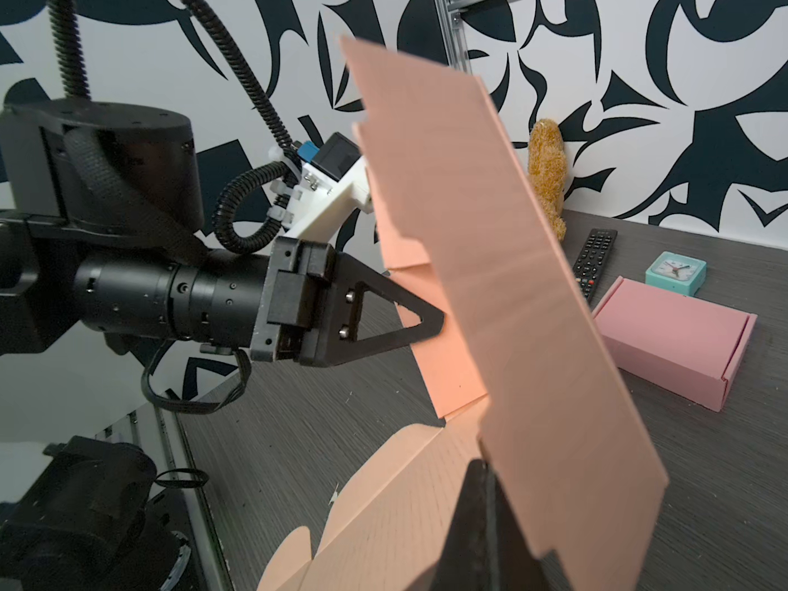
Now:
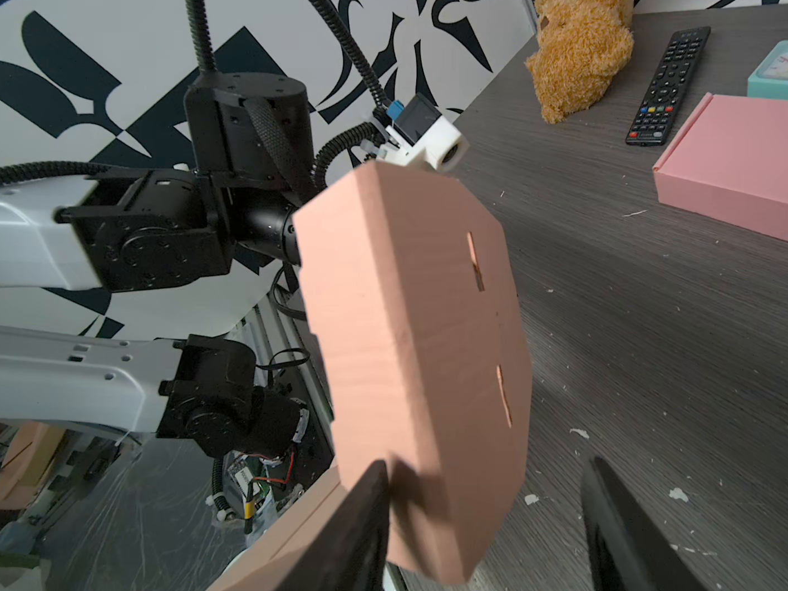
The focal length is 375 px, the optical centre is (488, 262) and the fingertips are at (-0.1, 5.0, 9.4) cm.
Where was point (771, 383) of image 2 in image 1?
[682, 517]
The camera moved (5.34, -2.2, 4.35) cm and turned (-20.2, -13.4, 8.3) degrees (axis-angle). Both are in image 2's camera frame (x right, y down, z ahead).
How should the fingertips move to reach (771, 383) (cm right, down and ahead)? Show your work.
Same point in image 1: (682, 517)
Lens distortion: small, but non-square pixels can throw off triangulation
Depth ~ 25.7 cm
Right of the camera ~ 19.5 cm
Down from the camera ~ 7.8 cm
From the fingertips = (right, down, depth) - fingertips = (19.5, 7.8, 25.7) - (-0.1, 5.0, 9.4) = (19.6, 2.8, 16.3) cm
Between the fingers? no
